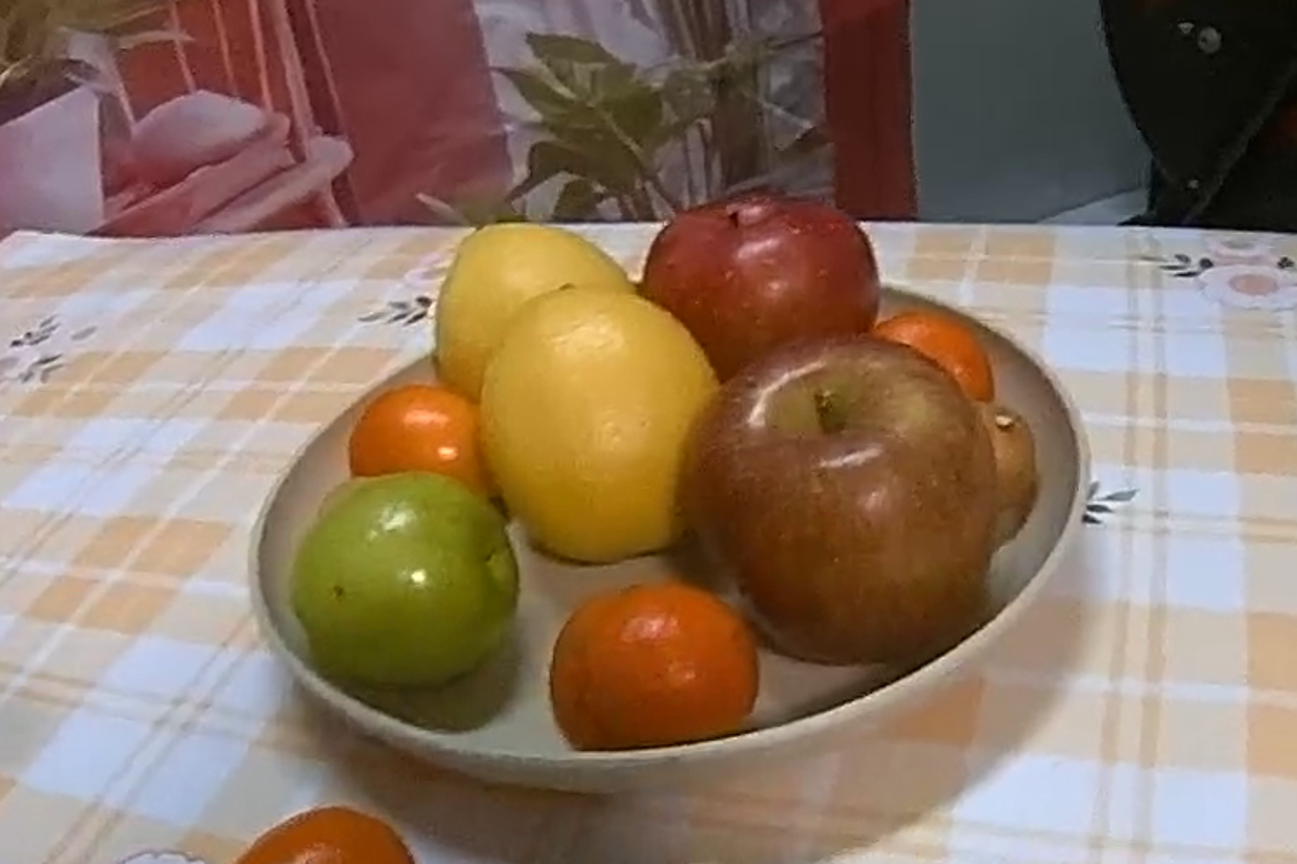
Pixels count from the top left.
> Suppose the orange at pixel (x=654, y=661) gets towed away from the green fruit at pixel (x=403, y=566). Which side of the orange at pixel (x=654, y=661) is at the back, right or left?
Left
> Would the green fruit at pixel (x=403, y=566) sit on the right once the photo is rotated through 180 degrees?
Yes
